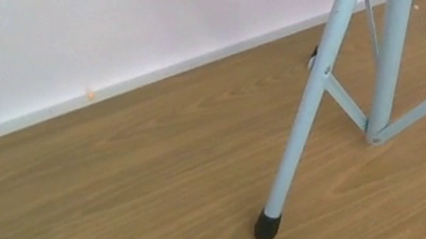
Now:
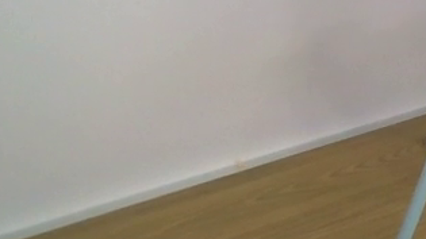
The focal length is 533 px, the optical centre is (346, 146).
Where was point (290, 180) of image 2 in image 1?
[152, 113]
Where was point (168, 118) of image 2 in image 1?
out of view
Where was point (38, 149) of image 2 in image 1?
out of view
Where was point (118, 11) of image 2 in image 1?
out of view
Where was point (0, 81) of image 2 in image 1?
out of view
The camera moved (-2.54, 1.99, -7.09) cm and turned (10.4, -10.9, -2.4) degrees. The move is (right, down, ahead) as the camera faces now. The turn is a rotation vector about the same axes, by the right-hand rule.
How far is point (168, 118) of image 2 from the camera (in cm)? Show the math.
Same point in image 1: out of view, so can't triangulate
Depth ≈ 60.2 cm
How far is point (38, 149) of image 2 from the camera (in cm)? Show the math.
Same point in image 1: out of view, so can't triangulate
Depth ≈ 54.8 cm
